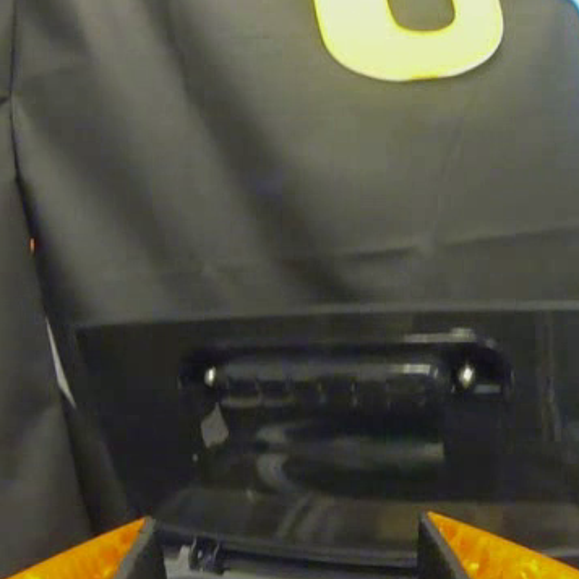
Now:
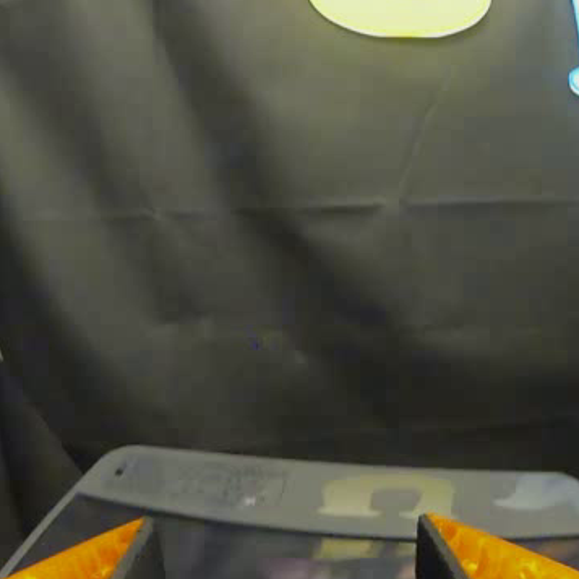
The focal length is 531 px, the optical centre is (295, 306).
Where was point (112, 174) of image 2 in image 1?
[162, 234]
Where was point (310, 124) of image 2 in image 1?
[342, 174]
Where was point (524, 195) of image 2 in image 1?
[553, 225]
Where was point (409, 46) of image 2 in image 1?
[429, 87]
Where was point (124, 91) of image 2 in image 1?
[163, 155]
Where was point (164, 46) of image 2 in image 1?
[195, 108]
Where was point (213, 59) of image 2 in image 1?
[243, 117]
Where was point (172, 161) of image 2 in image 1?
[216, 218]
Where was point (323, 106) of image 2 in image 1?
[352, 155]
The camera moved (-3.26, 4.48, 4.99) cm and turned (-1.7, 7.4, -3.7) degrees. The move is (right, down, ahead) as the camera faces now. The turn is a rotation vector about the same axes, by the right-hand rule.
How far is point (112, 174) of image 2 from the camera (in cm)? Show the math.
Match in image 1: (162, 234)
Lens distortion: too large to triangulate
Depth ≈ 64.8 cm
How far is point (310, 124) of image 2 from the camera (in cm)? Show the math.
Match in image 1: (342, 174)
Lens distortion: too large to triangulate
Depth ≈ 65.8 cm
